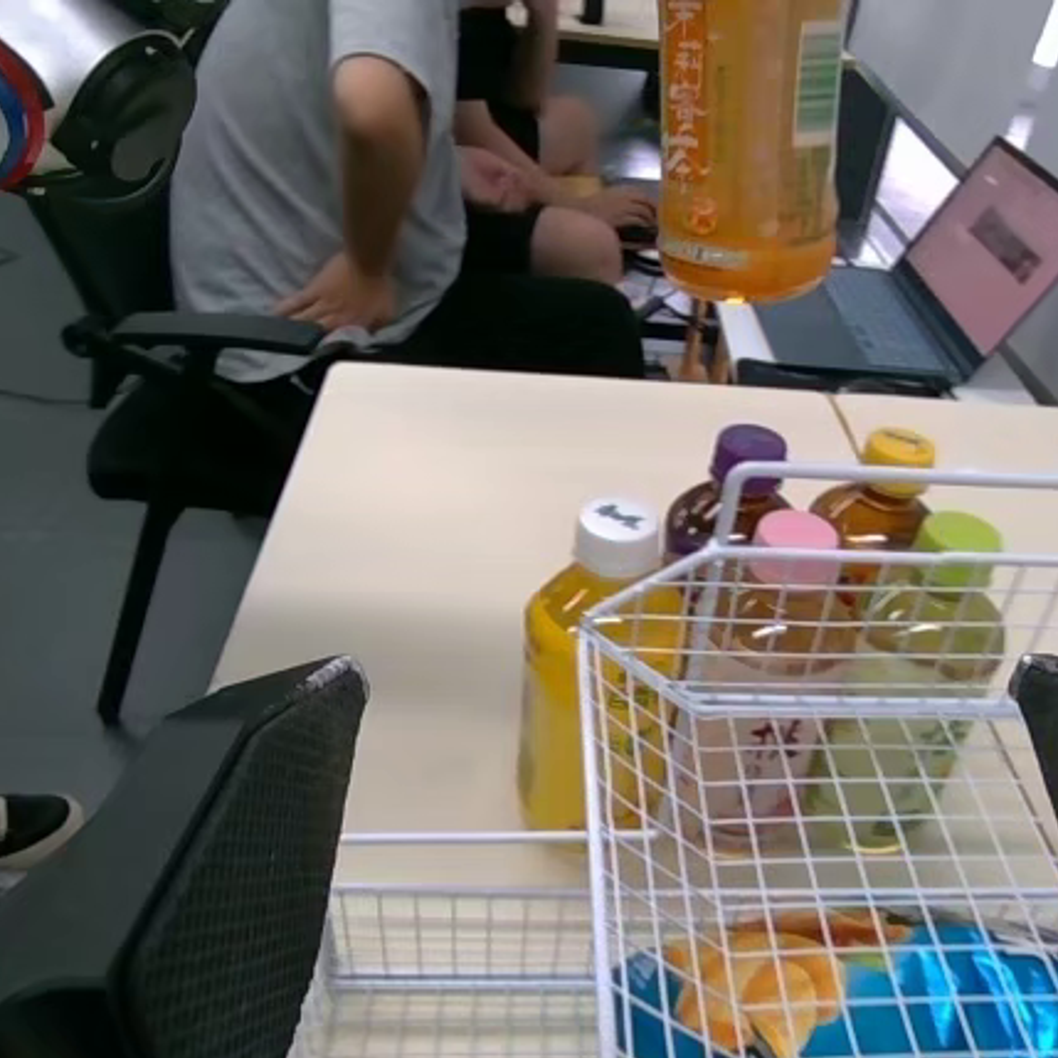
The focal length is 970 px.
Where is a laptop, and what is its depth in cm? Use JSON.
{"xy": [923, 321], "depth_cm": 132.0}
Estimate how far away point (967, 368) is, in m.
1.199
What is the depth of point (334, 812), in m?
0.093
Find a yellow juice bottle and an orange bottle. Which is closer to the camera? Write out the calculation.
Yellow juice bottle: pixel (615, 531), depth ~ 36.2 cm
Orange bottle: pixel (753, 67), depth ~ 28.5 cm
Compare the depths: 28.5 < 36.2
Closer: orange bottle
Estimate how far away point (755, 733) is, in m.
0.361
